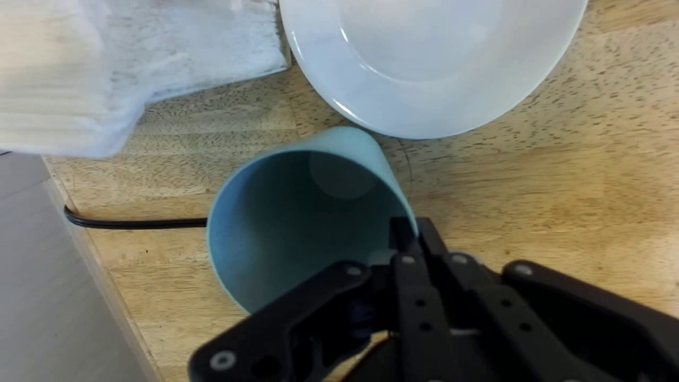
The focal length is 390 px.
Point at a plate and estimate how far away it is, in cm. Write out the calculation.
Position in the image: (424, 59)
Endpoints: (302, 69), (552, 69)
Size in the image = 552 - 302 = 250 px
True size: about 14.3 cm
Depth = focal length * true size / size in the image = 390 * 14.3 / 250 = 22.3 cm
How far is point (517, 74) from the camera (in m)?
0.223
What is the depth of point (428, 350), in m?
0.079
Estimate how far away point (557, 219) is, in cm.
26.7
